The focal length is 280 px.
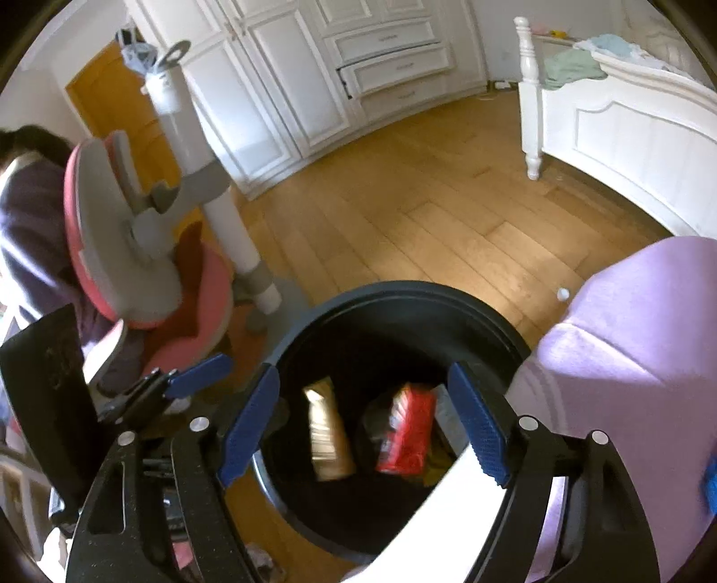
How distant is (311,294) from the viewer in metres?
0.954

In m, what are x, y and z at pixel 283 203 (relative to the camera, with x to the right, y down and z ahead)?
(-0.423, -0.534, 1.439)

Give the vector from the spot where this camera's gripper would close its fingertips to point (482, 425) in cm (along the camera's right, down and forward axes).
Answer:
(4.0, 0.5, -5.0)

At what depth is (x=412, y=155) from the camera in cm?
129.7

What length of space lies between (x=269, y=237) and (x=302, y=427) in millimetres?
1138

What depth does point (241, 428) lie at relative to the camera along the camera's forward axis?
7.6 cm

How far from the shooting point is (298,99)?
51.37 inches

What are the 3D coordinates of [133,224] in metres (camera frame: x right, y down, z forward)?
(-0.393, -0.131, 0.350)

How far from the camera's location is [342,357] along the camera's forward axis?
0.341m

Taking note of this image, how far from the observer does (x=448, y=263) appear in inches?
33.15

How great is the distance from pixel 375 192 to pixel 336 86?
33.68 inches

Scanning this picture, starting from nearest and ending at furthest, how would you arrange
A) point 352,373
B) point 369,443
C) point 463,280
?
1. point 352,373
2. point 369,443
3. point 463,280

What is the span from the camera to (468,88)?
162.2 centimetres

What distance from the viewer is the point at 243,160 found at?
1439mm

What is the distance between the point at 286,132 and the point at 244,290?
4.090 feet

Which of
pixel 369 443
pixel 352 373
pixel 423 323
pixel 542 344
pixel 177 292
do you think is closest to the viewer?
pixel 542 344

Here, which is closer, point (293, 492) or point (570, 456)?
point (570, 456)

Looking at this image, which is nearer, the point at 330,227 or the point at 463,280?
the point at 463,280

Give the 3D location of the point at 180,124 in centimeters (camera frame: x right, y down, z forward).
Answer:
(-34.0, -33.1, 36.5)

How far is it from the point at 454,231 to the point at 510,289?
304 mm

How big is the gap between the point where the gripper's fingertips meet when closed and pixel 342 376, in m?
0.249

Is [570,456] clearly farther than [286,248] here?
No

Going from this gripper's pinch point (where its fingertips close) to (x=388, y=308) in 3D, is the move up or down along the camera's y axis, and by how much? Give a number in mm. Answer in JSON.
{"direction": "up", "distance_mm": 27}

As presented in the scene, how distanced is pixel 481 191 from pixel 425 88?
3.963ft

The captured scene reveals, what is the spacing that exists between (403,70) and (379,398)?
6.394 feet

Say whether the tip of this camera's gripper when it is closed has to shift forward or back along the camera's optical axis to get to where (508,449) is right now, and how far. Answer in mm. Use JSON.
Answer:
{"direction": "back", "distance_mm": 65}

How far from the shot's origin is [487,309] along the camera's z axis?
243 mm
